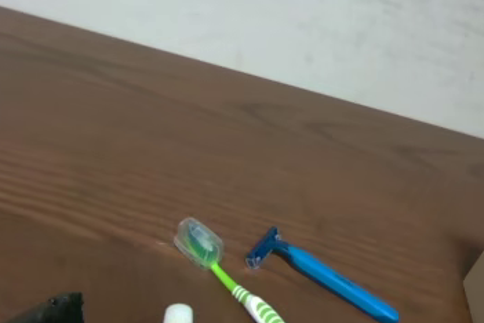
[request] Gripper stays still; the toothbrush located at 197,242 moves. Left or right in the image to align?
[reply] Right
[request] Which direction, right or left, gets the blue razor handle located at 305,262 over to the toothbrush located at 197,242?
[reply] Left
